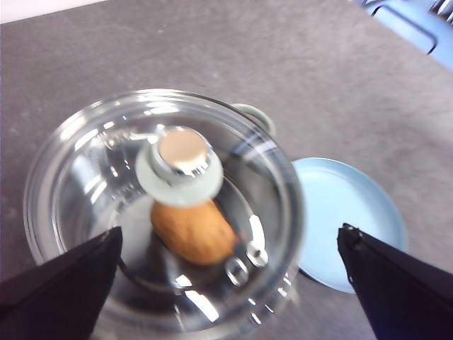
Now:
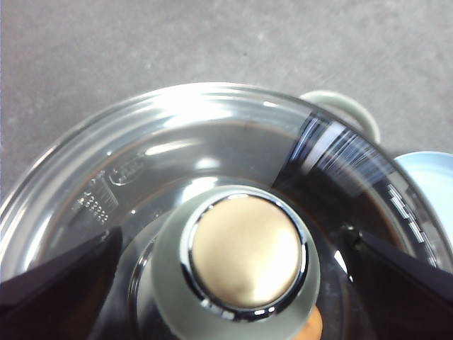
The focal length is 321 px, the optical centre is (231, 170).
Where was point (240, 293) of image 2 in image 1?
[178, 162]
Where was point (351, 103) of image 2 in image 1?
[260, 112]
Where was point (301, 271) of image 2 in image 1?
[206, 161]
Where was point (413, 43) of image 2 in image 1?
[324, 90]
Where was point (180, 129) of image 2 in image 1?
[152, 115]
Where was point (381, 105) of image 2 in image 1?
[296, 128]
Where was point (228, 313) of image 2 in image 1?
[171, 170]
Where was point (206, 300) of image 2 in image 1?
[161, 167]
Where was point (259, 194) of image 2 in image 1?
[190, 131]
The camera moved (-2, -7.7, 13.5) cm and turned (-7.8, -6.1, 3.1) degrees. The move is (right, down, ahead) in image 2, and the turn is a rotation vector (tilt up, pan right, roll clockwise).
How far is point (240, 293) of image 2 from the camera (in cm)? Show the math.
Match in image 1: (178, 162)
Lens distortion: small
With the camera's turn undone = (178, 162) rotated by (7.8, 6.1, -3.1) degrees = (211, 120)
Disparity in y = 120 - 293 = -173 px
Pixels from centre = 120 - 170 = -50 px
Depth = (focal length · move down - pixels from centre · move ahead) / disparity = (321 · (-7.7) - (-50) · 13.5) / (-173) = (-2471.7 - (-675)) / (-173) = -1796.7 / (-173) = 10.4 cm
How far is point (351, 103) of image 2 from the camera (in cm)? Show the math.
Match in image 1: (260, 112)
Lens distortion: small
With the camera's turn undone = (260, 112) rotated by (7.8, 6.1, -3.1) degrees = (292, 62)
Disparity in x = 292 - 351 = -59 px
Pixels from centre = 292 - 231 = 61 px
Depth = (focal length · move right - pixels from centre · move ahead) / disparity = (321 · (-2) - 61 · 13.5) / (-59) = (-642 - 823.5) / (-59) = -1465.5 / (-59) = 24.8 cm
